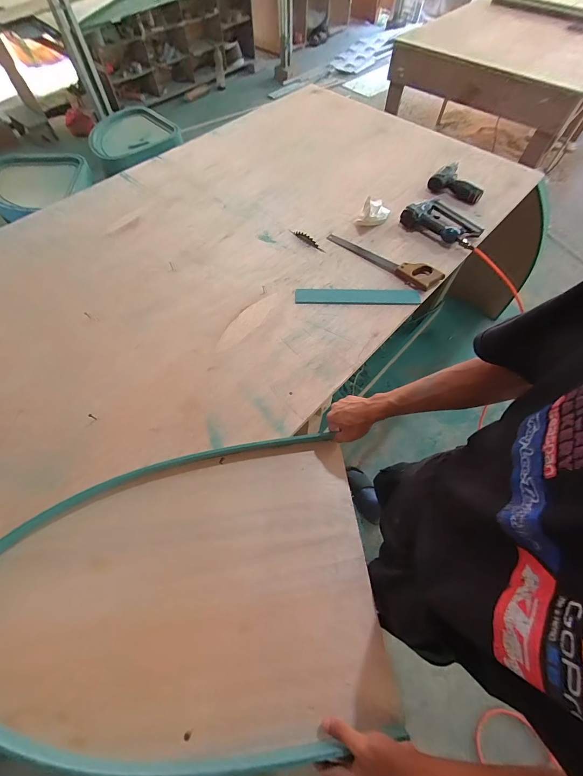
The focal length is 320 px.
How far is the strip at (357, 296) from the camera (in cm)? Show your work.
Edges: (294, 296), (421, 296)
Physical span ≈ 36.9 cm
Apparent span = 421 − 294 = 127 px
Depth = focal length × physical span / apparent span = 320 × 36.9 / 127 = 93.0 cm
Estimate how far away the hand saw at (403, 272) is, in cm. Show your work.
Edges: (330, 234), (435, 286)
Physical span ≈ 35.7 cm
Apparent span = √((435 − 330)² + (286 − 234)²) = 117 px
Depth = focal length × physical span / apparent span = 320 × 35.7 / 117 = 97.6 cm
